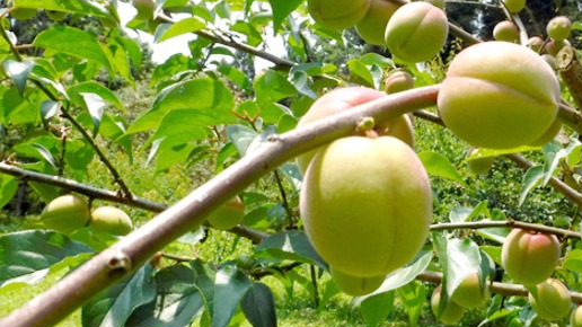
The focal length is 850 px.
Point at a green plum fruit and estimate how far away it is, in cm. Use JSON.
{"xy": [367, 204], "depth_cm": 27.2}
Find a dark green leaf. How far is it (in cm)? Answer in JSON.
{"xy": [262, 314], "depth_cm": 39.4}
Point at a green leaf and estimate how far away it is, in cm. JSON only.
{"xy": [167, 305], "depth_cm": 39.0}
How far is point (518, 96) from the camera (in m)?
0.294
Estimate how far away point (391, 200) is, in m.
0.275
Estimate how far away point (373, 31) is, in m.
0.488
